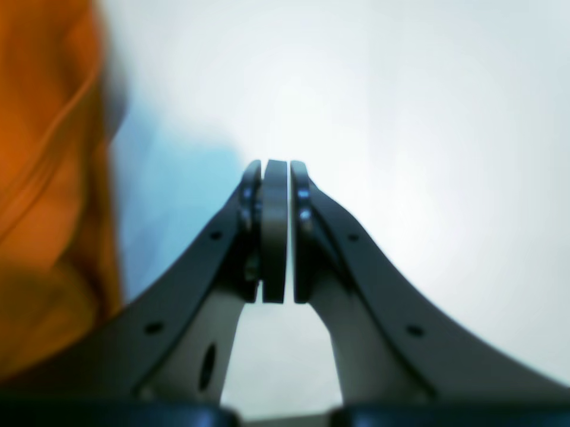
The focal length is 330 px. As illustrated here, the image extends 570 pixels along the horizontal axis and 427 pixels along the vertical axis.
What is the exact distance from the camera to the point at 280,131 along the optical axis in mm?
163

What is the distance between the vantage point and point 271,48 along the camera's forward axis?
157 mm

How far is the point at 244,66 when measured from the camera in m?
0.16

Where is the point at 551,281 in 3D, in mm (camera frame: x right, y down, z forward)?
(146, 38, 177)

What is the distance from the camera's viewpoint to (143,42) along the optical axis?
15.6 centimetres

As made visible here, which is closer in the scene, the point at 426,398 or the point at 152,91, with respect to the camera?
the point at 426,398

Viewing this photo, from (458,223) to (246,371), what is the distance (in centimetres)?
14.0

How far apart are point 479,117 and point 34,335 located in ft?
0.80

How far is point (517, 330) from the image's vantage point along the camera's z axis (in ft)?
0.59

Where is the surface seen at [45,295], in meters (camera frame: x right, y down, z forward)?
(-0.113, 0.039, 0.152)

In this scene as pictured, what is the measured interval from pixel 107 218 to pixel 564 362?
264 millimetres

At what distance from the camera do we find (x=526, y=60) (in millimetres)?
161

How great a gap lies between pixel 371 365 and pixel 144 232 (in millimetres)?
141

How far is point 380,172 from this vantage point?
167 millimetres

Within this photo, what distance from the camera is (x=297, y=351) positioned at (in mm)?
180

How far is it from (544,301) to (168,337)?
0.677ft

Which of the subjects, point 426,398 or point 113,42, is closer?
point 426,398

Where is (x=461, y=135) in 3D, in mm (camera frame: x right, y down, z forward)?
(89, -40, 165)

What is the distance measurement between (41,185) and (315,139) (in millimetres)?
129

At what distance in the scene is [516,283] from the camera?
0.18 m

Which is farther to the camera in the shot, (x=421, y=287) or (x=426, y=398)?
(x=421, y=287)
